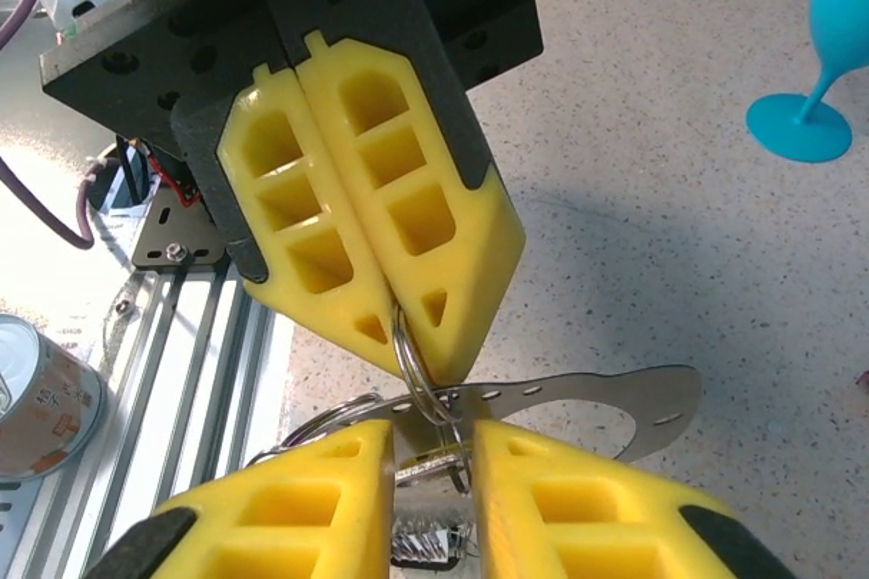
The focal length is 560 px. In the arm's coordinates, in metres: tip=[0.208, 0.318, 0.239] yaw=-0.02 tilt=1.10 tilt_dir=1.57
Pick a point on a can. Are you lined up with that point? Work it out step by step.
Can: at (32, 399)
Where the gripper would land if it went straight down: (436, 469)
Error right in the image ≈ -0.214 m
Error up in the image ≈ 0.079 m
Image right, in the arm's axes = (cos(yaw), sin(yaw)) = (cos(-0.02), sin(-0.02)) = (1.000, -0.020)
Image up, in the arm's axes = (-sin(yaw), cos(yaw)) = (0.020, 1.000)
Move = error right × image right + error up × image up = -0.214 × (1.000, -0.020) + 0.079 × (0.020, 1.000) = (-0.212, 0.083) m
New position = tip + move = (0.208, 0.318) + (-0.212, 0.083) = (-0.004, 0.401) m
Distance to move = √((-0.212)² + 0.083²) = 0.228 m
Lined up (within 0.02 m)? 0.228 ≥ 0.02, so no
